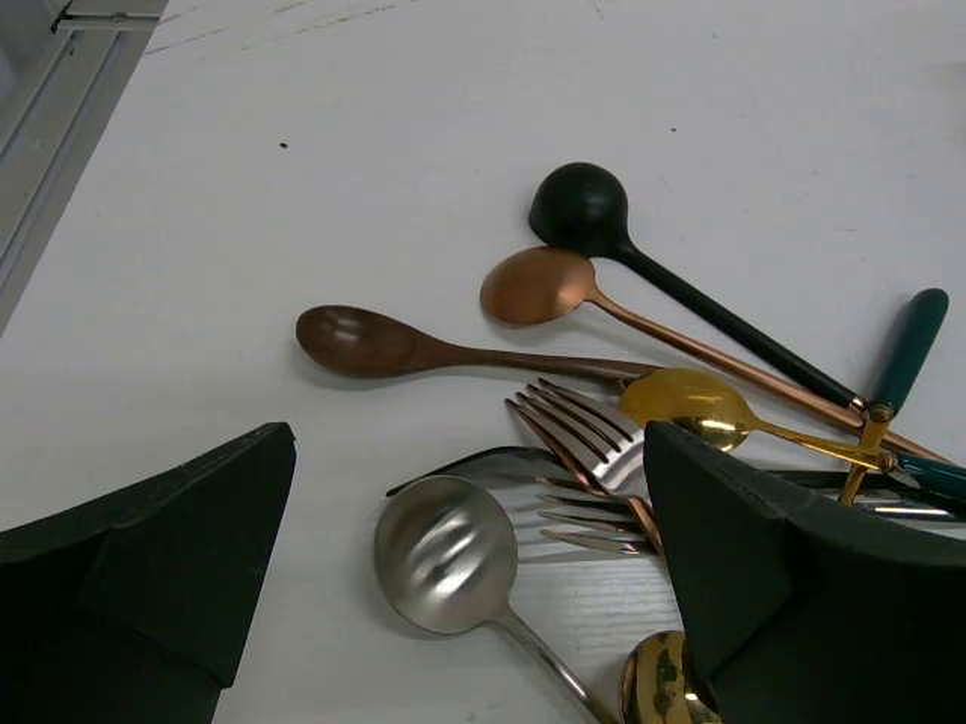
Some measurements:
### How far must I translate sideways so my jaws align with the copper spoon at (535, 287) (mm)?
Something like 27 millimetres to the right.

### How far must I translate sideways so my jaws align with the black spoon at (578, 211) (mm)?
Something like 49 millimetres to the right.

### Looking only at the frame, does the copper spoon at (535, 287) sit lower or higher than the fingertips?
In the frame, the copper spoon at (535, 287) appears higher than the fingertips.

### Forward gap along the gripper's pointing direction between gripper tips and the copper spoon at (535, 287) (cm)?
Still 10.7 centimetres.

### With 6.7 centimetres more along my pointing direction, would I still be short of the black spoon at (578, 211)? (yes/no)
Yes

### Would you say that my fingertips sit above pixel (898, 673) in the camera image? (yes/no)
Yes.

